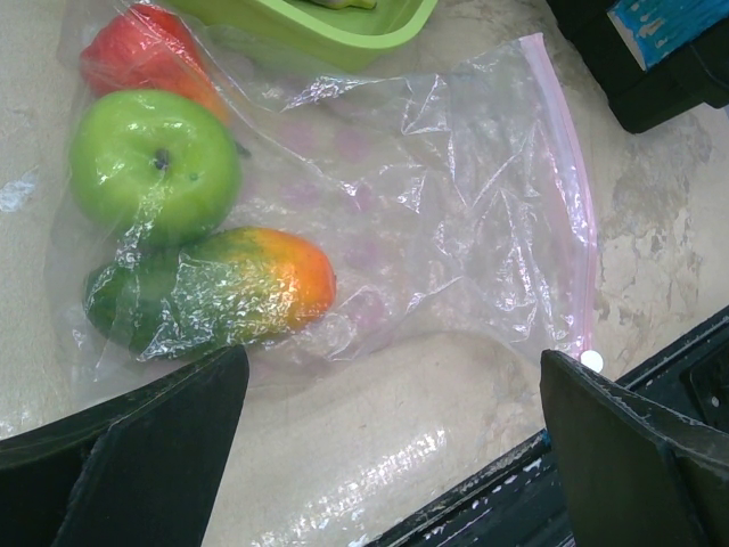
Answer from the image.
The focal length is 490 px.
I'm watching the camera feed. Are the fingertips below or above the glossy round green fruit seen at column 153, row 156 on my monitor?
below
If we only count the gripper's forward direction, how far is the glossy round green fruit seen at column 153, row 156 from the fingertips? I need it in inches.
approx. 4.2 in
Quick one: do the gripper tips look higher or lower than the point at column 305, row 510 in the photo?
higher
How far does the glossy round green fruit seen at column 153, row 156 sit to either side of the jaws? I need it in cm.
11.2 cm left
